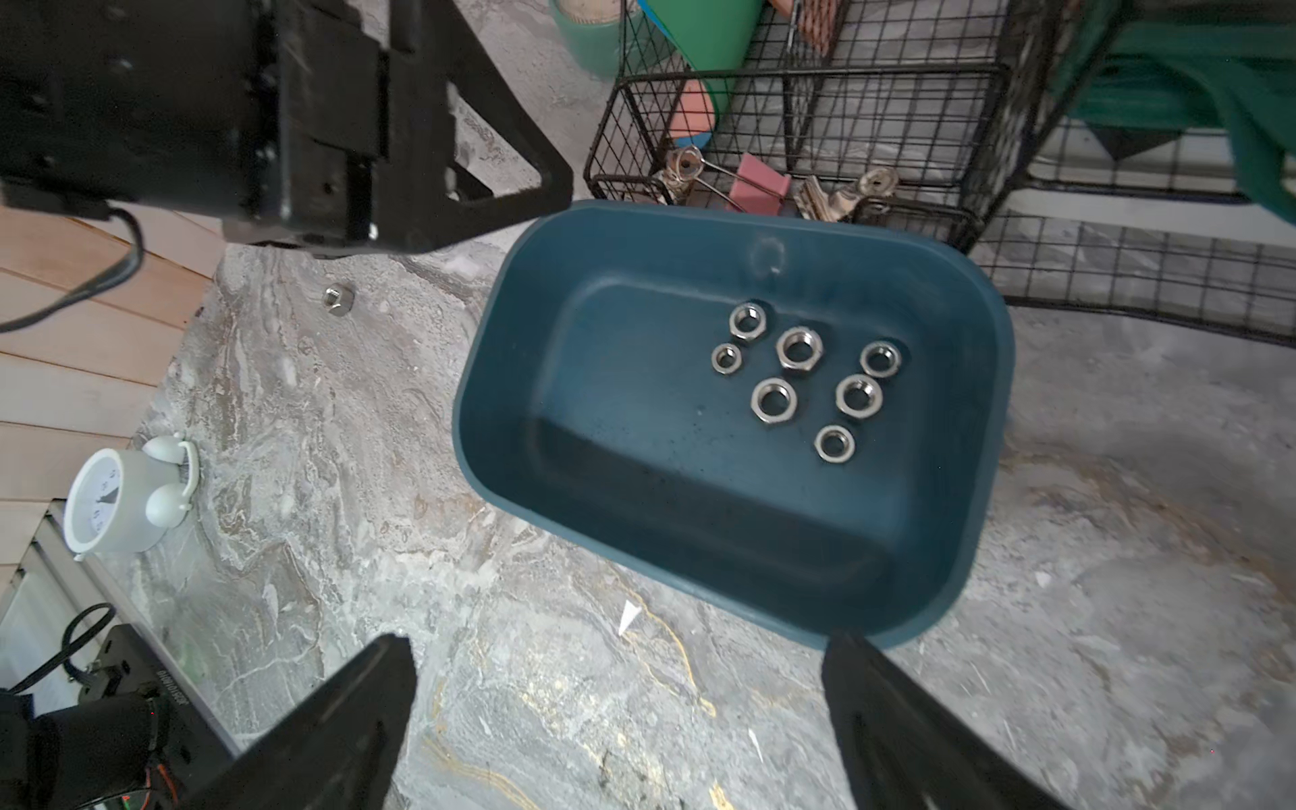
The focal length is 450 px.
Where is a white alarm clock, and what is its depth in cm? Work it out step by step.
Position in the image: (128, 499)
Endpoints: (123, 450), (140, 550)
Size in the image = √((140 - 123)² + (550 - 450)²) = 101 px
Real size ≈ 8.7 cm
Depth = focal length × real size / size in the image = 450 × 8.7 / 101 = 38.8 cm
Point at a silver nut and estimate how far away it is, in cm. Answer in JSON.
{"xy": [771, 389], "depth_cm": 25.6}
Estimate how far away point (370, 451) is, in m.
0.358
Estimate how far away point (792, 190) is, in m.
0.282
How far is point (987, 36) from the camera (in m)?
0.263
